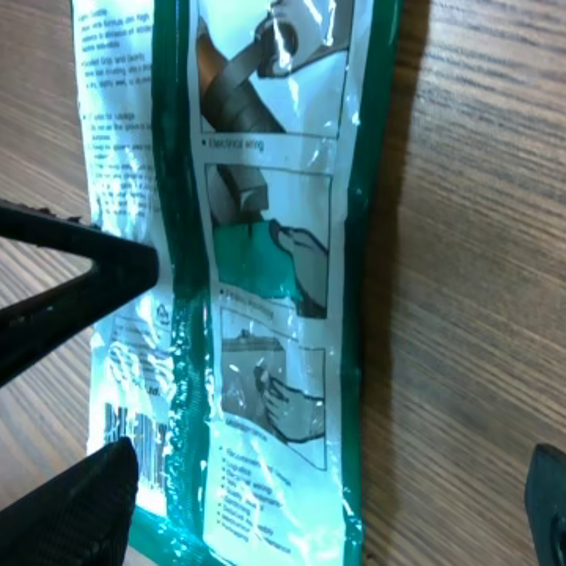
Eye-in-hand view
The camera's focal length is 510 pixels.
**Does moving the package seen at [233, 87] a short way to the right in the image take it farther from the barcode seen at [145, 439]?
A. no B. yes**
B

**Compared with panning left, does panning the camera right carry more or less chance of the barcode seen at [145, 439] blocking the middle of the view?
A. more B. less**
B

